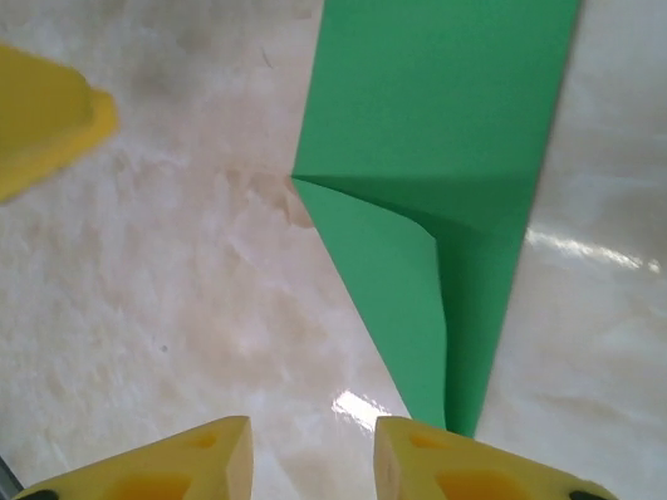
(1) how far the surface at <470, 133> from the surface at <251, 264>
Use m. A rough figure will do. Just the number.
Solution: 0.11
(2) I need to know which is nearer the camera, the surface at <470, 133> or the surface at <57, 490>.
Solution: surface at <57, 490>
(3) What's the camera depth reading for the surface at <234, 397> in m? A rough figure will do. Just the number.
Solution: 0.23
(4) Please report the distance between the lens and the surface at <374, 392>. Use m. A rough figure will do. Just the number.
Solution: 0.19
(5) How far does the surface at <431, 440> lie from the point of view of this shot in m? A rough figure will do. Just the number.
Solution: 0.08
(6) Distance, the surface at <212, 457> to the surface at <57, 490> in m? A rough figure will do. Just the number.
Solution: 0.02
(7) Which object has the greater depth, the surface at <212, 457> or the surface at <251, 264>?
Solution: surface at <251, 264>
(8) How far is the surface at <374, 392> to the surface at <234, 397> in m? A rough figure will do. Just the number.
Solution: 0.08
